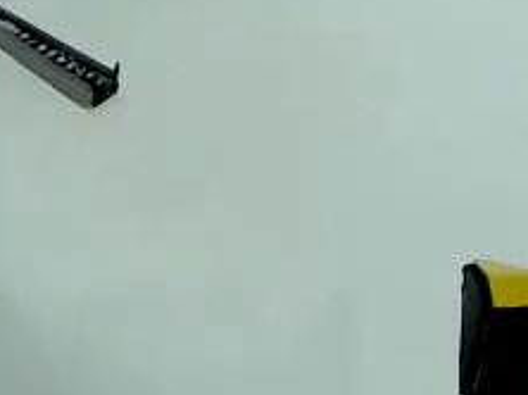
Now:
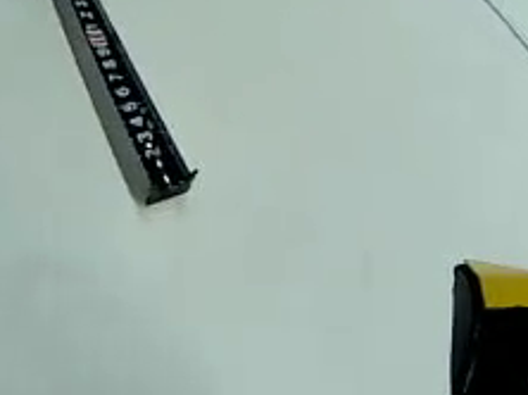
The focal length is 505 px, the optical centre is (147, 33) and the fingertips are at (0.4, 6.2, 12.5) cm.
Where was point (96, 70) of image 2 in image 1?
[16, 42]
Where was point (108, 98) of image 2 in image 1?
[34, 54]
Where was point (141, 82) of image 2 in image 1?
[52, 37]
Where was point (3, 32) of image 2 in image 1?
out of view
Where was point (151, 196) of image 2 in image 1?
[95, 100]
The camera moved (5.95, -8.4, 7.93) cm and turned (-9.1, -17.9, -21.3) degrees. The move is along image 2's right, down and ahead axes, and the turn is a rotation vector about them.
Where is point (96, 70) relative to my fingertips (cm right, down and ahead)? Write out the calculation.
In image 1: (16, 42)
Lens distortion: small
Without the rotation = (16, 42) rotated by (9.1, 17.9, 21.3) degrees = (193, -55)
Shift in y = -55 - 70 = -125 px
Pixels from centre = -55 - 33 = -88 px
Depth = (focal length × move down - pixels from centre × move ahead) / shift = (505 × (-8.4) - (-88) × 7.93) / (-125) = (-4242 - (-697.84)) / (-125) = -3544.16 / (-125) = 28.4 cm
Right of the camera = (x - centre x) × depth / focal length = (96 - 147) × 28.4 / 505 = -2.9 cm
Down from the camera = (y - centre y) × depth / focal length = (70 - 33) × 28.4 / 505 = 2.1 cm
Offset = (right, down, depth) - fingertips = (-2.9, 2.1, 28.4) - (0.4, 6.2, 12.5) = (-3.3, -4.1, 15.9) cm
Between the fingers? no
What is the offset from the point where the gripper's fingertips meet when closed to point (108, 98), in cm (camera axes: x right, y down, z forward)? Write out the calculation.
In image 1: (34, 54)
Lens distortion: small
Without the rotation = (34, 54) rotated by (9.1, 17.9, 21.3) degrees = (205, -38)
Shift in y = -38 - 98 = -136 px
Pixels from centre = -38 - 33 = -71 px
Depth = (focal length × move down - pixels from centre × move ahead) / shift = (505 × (-8.4) - (-71) × 7.93) / (-136) = (-4242 - (-563.03)) / (-136) = -3678.97 / (-136) = 27.1 cm
Right of the camera = (x - centre x) × depth / focal length = (108 - 147) × 27.1 / 505 = -2.1 cm
Down from the camera = (y - centre y) × depth / focal length = (98 - 33) × 27.1 / 505 = 3.5 cm
Offset = (right, down, depth) - fingertips = (-2.1, 3.5, 27.1) - (0.4, 6.2, 12.5) = (-2.5, -2.7, 14.6) cm
Between the fingers? no
